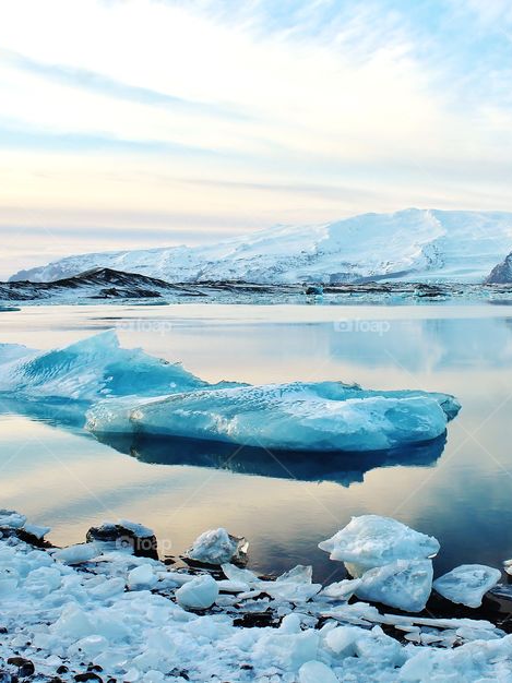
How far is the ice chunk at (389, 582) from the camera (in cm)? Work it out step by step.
Endpoints: (357, 587), (432, 586)
Actual size ≈ 38.2 cm
Apparent size = √((432 - 357)² + (587 - 586)²) = 75 px
Focal length ≈ 730 px
Distance = focal length · actual size / apparent size = 730 · 38.2 / 75 = 371.8 cm
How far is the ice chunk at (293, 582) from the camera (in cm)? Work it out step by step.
Endpoints: (259, 590), (311, 566)
Actual size ≈ 29.3 cm
Apparent size = √((311 - 259)² + (590 - 566)²) = 57 px
Distance = focal length · actual size / apparent size = 730 · 29.3 / 57 = 375.2 cm
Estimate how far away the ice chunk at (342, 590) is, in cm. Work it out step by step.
Endpoints: (319, 592), (356, 591)
Actual size ≈ 18.4 cm
Apparent size = √((356 - 319)² + (592 - 591)²) = 37 px
Distance = focal length · actual size / apparent size = 730 · 18.4 / 37 = 363.0 cm
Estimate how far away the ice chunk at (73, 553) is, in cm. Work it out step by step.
Endpoints: (55, 559), (99, 549)
Actual size ≈ 25.0 cm
Apparent size = √((99 - 55)² + (559 - 549)²) = 45 px
Distance = focal length · actual size / apparent size = 730 · 25.0 / 45 = 405.6 cm
